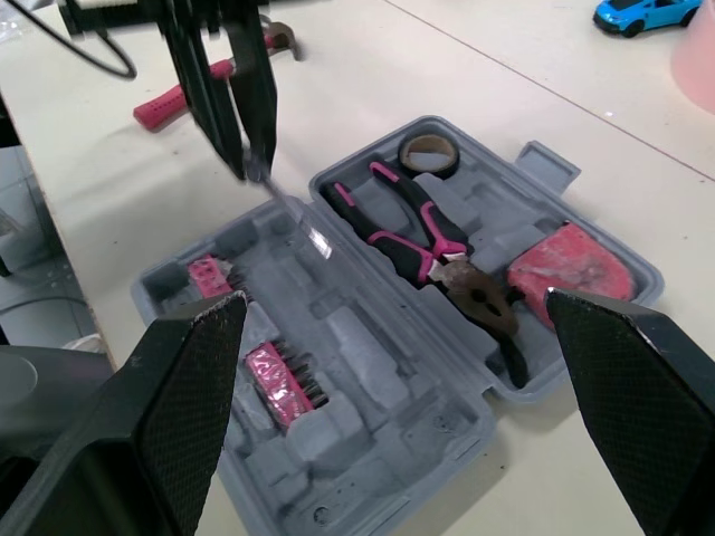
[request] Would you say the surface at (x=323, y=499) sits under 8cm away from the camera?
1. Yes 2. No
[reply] 2.
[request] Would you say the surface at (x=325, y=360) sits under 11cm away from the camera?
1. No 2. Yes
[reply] 1.
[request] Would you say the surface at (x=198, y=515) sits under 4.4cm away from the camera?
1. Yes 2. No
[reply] 2.
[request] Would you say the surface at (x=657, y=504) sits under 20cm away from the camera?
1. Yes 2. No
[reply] 1.
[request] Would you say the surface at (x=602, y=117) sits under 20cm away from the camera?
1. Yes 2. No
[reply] 2.
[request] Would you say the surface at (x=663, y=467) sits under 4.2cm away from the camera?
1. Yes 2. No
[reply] 2.
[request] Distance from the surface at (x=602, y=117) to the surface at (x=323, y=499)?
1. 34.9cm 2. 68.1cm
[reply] 1.
